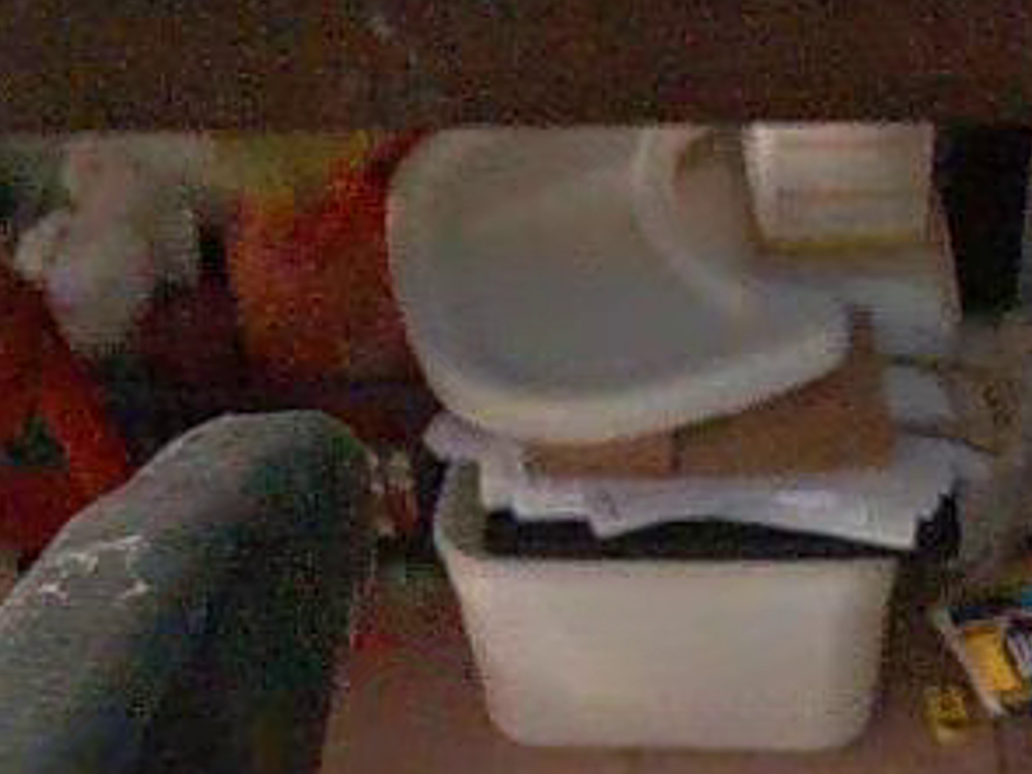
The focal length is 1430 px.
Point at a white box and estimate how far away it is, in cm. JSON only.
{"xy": [596, 653], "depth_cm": 100.4}
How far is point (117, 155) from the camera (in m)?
1.135
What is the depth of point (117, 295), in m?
1.119
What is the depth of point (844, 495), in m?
0.923
